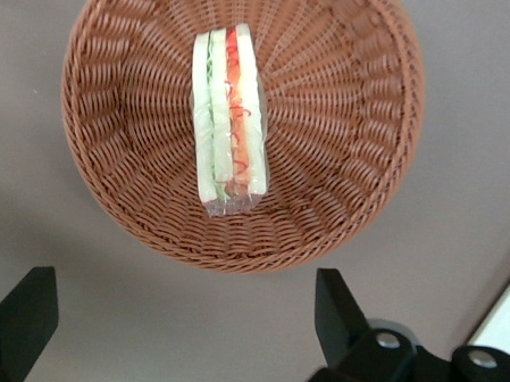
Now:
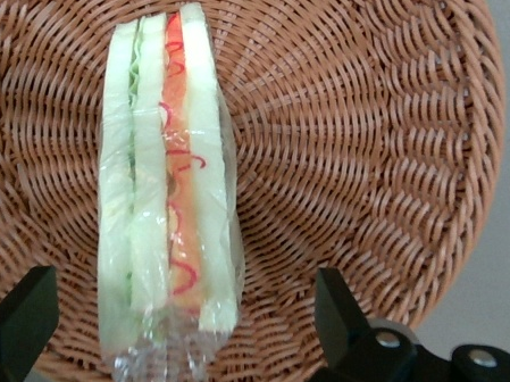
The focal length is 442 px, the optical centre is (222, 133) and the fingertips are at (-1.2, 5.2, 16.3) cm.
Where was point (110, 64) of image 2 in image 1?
[194, 59]
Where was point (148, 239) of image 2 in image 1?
[222, 149]
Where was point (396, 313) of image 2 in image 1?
[359, 212]
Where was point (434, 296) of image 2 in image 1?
[382, 202]
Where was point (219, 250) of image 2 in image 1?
[258, 154]
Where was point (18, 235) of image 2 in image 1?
[128, 163]
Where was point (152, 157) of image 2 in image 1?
[222, 110]
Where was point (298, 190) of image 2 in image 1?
[303, 139]
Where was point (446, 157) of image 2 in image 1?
[392, 118]
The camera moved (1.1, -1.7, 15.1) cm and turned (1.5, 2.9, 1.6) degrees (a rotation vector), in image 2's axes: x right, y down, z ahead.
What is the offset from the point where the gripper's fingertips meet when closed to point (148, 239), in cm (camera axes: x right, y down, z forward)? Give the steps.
Match in image 1: (222, 149)
Lens distortion: small
Without the rotation = (222, 149) rotated by (-1.5, -2.9, -1.6) degrees = (200, 161)
Parallax in y = 161 − 239 = -78 px
Pixels from centre = 161 − 133 = 28 px
Depth = (focal length × move down − pixels from centre × move ahead) / parallax = (442 × (-1.7) − 28 × 15.1) / (-78) = (-751.4 − 422.8) / (-78) = -1174.2 / (-78) = 15.1 cm
Right of the camera = (x − centre x) × depth / focal length = (148 − 222) × 15.1 / 442 = -2.5 cm
Down from the camera = (y − centre y) × depth / focal length = (239 − 133) × 15.1 / 442 = 3.6 cm
Offset = (right, down, depth) − fingertips = (-2.5, 3.6, 15.1) − (-1.2, 5.2, 16.3) = (-1.3, -1.6, -1.2) cm
If I closed now, would that point be between the fingertips? no
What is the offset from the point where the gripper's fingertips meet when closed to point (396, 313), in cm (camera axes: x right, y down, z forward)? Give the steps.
Match in image 1: (359, 212)
Lens distortion: small
Without the rotation = (359, 212) rotated by (-1.5, -2.9, -1.6) degrees = (338, 219)
Parallax in y = 219 − 313 = -94 px
Pixels from centre = 219 − 133 = 86 px
Depth = (focal length × move down − pixels from centre × move ahead) / parallax = (442 × (-1.7) − 86 × 15.1) / (-94) = (-751.4 − 1298.6) / (-94) = -2050 / (-94) = 21.8 cm
Right of the camera = (x − centre x) × depth / focal length = (396 − 222) × 21.8 / 442 = 8.6 cm
Down from the camera = (y − centre y) × depth / focal length = (313 − 133) × 21.8 / 442 = 8.9 cm
Offset = (right, down, depth) − fingertips = (8.6, 8.9, 21.8) − (-1.2, 5.2, 16.3) = (9.8, 3.7, 5.5) cm
If I closed now, would that point be between the fingertips? no
